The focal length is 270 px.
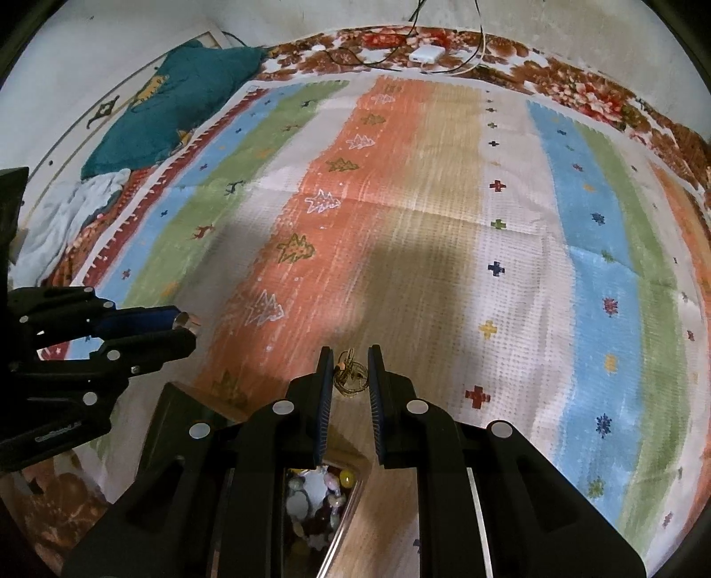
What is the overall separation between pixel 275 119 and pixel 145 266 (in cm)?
34.8

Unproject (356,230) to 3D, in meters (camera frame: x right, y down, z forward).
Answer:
(0.002, -0.060, 0.266)

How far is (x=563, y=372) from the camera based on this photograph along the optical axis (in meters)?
0.166

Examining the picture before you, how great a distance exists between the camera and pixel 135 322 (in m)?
0.115

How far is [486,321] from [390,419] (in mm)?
162

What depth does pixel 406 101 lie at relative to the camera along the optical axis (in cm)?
39.3

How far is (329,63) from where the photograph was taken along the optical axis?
1.830 feet

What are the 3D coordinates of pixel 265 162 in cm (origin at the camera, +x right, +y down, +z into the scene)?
(-13.0, -18.9, 35.4)

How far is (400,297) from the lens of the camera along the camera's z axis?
225mm

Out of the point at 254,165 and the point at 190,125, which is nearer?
the point at 254,165

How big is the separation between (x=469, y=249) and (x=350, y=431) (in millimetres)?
186

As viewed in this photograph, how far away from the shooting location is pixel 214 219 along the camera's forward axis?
12.21 inches

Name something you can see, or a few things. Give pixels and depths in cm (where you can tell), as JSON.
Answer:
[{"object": "teal cushion", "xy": [177, 98], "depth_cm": 46.4}, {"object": "thin gold chain", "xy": [350, 373]}, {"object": "white charger", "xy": [426, 54]}, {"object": "striped Christmas-pattern mat", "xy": [444, 200], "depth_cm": 26.9}]

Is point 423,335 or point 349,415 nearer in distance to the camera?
point 349,415

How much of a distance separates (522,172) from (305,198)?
276 mm

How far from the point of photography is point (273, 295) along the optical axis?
0.243 m

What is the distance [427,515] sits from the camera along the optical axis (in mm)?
43

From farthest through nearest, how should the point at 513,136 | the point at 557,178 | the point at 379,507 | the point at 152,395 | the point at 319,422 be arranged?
the point at 513,136 > the point at 557,178 > the point at 152,395 > the point at 379,507 > the point at 319,422
